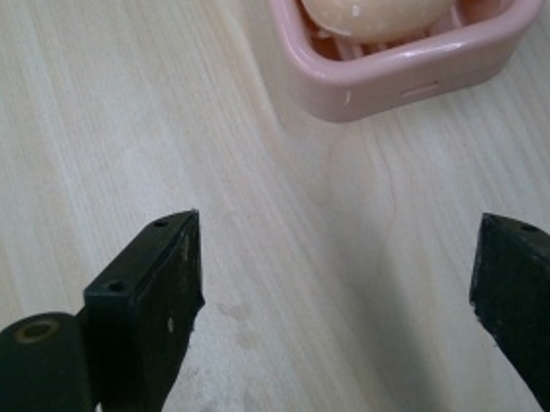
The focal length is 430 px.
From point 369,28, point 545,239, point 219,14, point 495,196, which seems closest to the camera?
point 545,239

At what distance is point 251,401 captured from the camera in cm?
15.6

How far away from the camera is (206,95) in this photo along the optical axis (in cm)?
17.2

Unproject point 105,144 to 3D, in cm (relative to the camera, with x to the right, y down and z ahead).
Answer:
(-6.8, -2.5, 17.6)

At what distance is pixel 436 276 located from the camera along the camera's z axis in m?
0.15

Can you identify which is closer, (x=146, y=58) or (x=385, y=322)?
(x=385, y=322)

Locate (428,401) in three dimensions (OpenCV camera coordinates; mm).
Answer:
(54, 68, 146)

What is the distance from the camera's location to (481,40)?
0.13 metres

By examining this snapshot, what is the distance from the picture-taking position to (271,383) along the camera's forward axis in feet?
0.51

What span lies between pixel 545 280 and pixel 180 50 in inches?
6.09

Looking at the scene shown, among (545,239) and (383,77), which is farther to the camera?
(383,77)

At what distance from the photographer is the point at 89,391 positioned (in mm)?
55

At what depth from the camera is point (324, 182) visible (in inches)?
6.32

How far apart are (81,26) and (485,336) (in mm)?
201

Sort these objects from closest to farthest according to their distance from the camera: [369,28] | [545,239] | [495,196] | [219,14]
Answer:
[545,239] → [369,28] → [495,196] → [219,14]

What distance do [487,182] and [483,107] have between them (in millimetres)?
28

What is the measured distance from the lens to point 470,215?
15.1cm

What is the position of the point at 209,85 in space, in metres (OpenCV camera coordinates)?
(-0.026, -0.048, 0.172)

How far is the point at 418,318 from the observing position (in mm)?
150

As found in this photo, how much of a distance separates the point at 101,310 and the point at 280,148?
11.0cm

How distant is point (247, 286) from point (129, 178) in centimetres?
6.4

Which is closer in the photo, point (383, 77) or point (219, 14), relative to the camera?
point (383, 77)

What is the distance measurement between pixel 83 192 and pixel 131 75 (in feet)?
0.17
